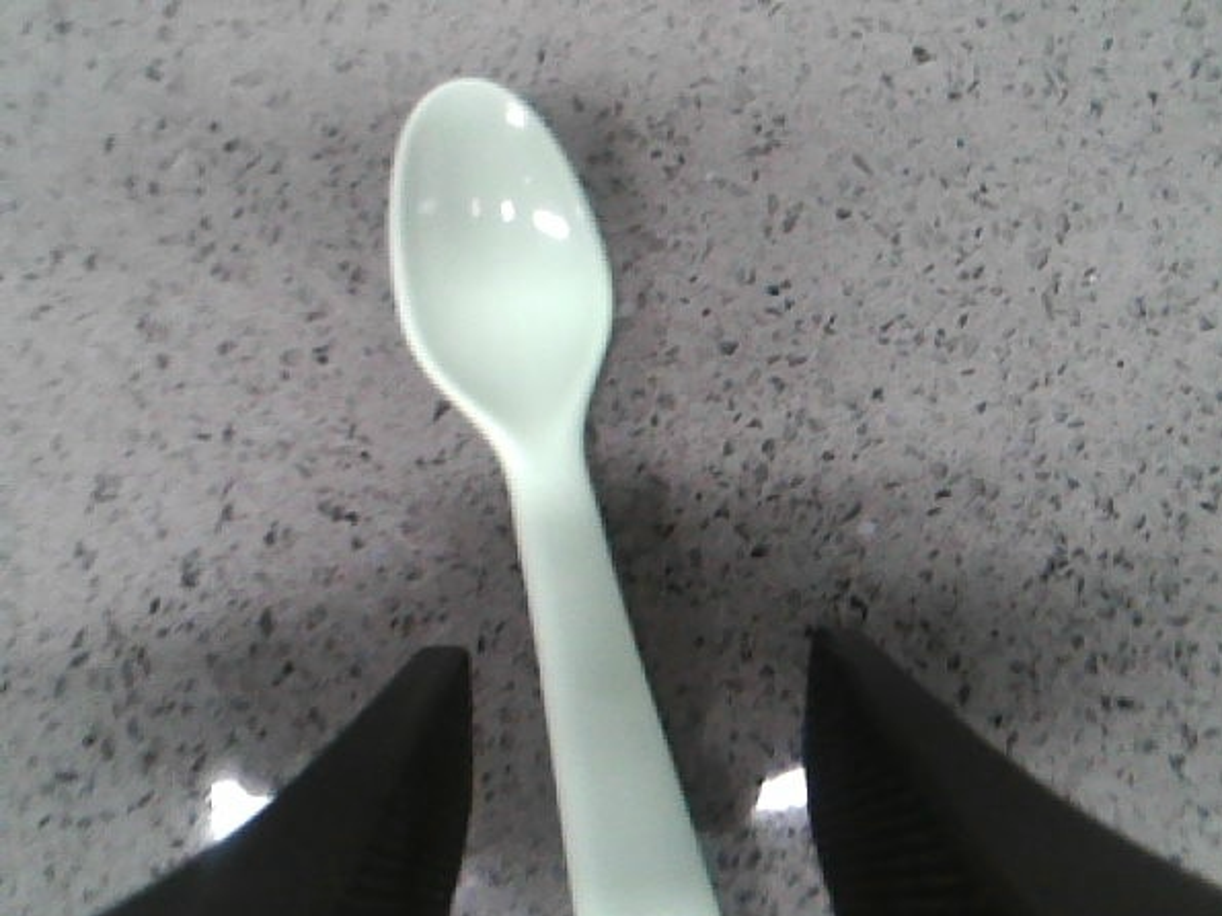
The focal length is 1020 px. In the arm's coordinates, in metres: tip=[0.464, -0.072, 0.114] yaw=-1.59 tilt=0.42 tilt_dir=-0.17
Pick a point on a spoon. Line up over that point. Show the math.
Spoon: pixel (495, 245)
Spot straight below the gripper: (617, 659)
Error right in the image: about -0.019 m
Error up in the image: about 0.062 m
Image right, in the arm's axes = (cos(yaw), sin(yaw)) = (cos(-1.59), sin(-1.59)) = (-0.019, -1.000)
Image up, in the arm's axes = (-sin(yaw), cos(yaw)) = (1.000, -0.019)
Move = error right * image right + error up * image up = -0.019 * (-0.019, -1.000) + 0.062 * (1.000, -0.019) = (0.062, 0.018) m
New position = tip + move = (0.464, -0.072) + (0.062, 0.018) = (0.526, -0.054) m
Length of the move = sqrt(0.062^2 + 0.018^2) = 0.065 m
Lined up before moving (within 0.02 m)? 0.065 >= 0.02, so no
